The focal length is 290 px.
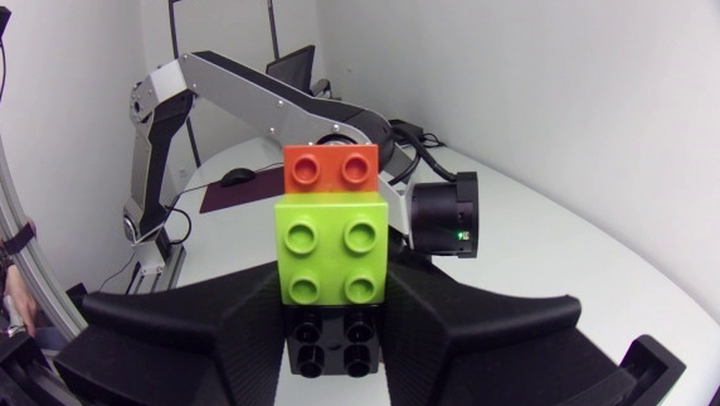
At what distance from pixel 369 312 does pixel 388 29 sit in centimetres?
141.2

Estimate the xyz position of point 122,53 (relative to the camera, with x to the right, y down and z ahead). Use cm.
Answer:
(-187.3, -118.0, 145.4)

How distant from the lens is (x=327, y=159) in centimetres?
9.5

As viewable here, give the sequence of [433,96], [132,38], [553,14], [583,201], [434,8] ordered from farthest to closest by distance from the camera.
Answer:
[132,38] → [433,96] → [434,8] → [583,201] → [553,14]

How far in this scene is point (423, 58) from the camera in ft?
3.374

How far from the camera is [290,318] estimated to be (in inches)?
3.62

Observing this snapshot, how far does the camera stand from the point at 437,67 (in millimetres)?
965

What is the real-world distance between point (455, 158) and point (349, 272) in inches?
36.87

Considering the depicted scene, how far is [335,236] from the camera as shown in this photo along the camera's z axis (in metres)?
0.088

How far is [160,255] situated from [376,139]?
18.36 inches

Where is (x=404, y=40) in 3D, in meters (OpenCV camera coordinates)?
(0.209, -0.707, 1.110)

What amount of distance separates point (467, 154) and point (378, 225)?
96.6 cm

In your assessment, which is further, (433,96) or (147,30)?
(147,30)

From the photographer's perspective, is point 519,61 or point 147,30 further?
point 147,30

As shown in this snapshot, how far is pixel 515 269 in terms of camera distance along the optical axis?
437 millimetres

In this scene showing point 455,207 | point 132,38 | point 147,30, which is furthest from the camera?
point 147,30

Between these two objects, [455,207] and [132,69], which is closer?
[455,207]

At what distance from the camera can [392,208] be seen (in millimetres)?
216

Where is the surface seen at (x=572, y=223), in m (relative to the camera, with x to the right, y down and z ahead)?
(0.485, 0.053, 0.521)

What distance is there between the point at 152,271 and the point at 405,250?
0.471m

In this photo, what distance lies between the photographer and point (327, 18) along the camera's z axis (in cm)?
200.7

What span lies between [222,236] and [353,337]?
0.612 m

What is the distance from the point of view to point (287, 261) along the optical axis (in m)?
0.089
